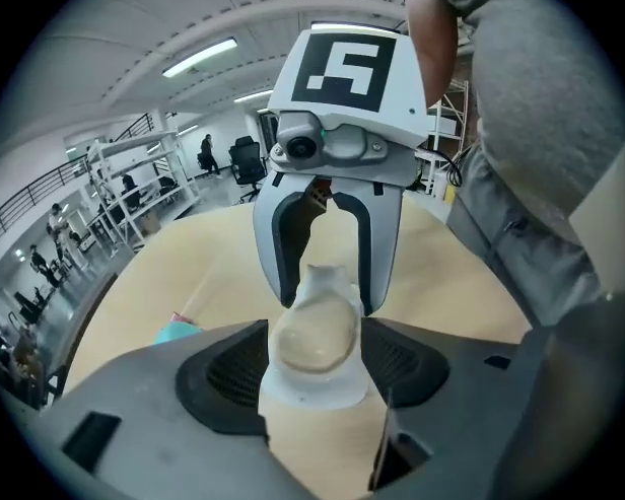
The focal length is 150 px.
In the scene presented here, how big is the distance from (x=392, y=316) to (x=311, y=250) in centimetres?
19.8

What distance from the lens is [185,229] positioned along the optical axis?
0.47 m

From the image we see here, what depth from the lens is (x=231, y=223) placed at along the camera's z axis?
0.45 meters

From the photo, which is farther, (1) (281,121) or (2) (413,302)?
(2) (413,302)

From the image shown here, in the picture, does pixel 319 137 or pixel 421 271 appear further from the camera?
pixel 421 271

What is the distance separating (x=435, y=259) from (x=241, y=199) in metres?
3.23

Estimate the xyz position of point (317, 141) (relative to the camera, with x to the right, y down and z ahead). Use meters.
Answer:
(0.003, -0.079, 0.097)

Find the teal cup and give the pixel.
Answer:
(175,334)

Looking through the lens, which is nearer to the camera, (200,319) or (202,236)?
(200,319)

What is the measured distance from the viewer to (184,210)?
2771mm

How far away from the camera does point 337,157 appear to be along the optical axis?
0.10 metres

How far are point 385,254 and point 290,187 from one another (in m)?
0.10

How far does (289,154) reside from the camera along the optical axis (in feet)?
0.34

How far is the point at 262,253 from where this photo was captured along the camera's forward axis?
0.14 meters

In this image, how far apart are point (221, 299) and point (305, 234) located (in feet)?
0.63

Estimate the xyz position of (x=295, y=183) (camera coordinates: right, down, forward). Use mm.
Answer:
(-14, -57, 124)

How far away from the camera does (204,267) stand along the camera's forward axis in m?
0.31

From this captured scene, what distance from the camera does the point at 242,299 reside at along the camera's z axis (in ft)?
0.78
